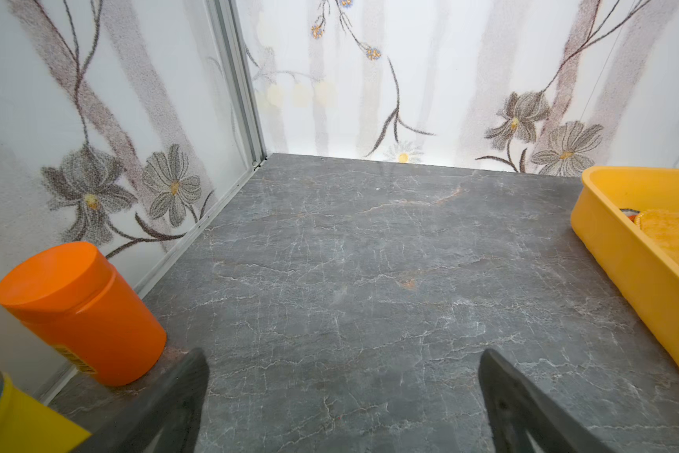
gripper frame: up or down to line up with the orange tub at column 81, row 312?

down

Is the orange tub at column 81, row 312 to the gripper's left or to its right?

left

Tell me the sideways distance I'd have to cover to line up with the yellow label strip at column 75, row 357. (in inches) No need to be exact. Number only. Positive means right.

-8

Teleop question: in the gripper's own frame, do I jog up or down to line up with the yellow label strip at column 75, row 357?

down

